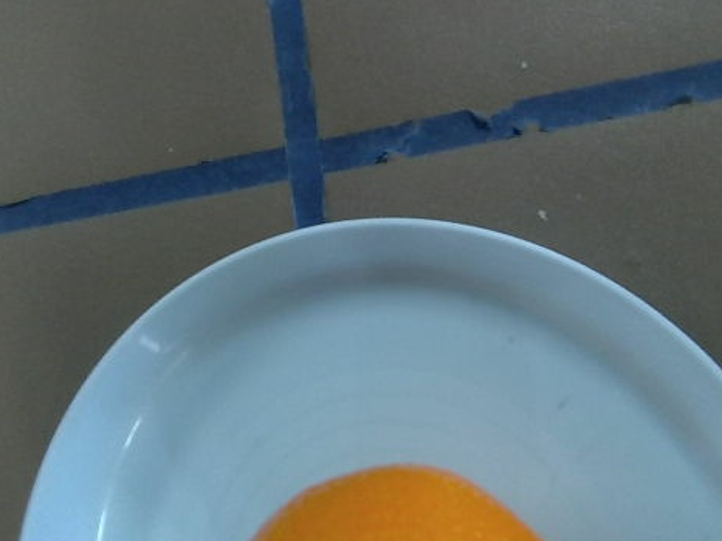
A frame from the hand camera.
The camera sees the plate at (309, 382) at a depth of 7.4 inches.
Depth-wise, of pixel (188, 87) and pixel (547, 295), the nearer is pixel (547, 295).
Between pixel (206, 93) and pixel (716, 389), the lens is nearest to pixel (716, 389).
